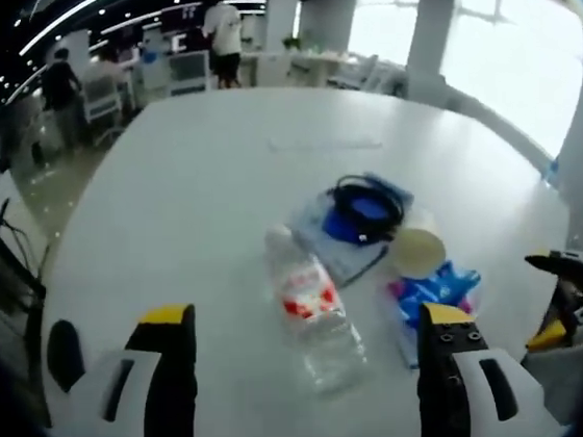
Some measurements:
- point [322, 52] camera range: 2653 millimetres
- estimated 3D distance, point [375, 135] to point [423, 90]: 1092 millimetres
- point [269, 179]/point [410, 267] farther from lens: point [269, 179]
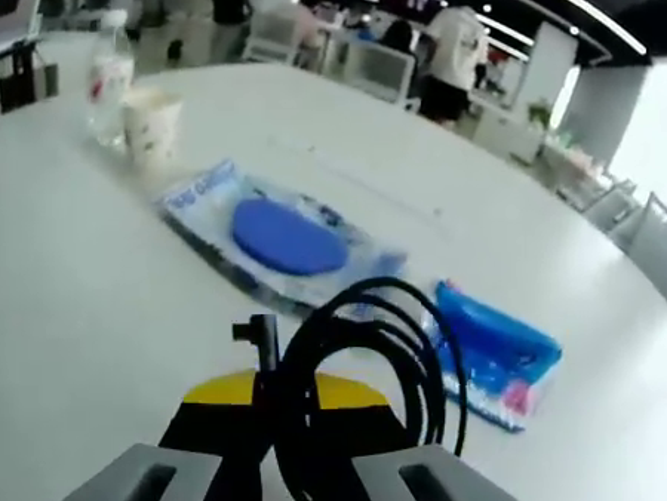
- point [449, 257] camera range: 335 millimetres
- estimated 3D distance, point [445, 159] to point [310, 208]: 424 millimetres
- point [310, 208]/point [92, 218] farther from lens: point [310, 208]
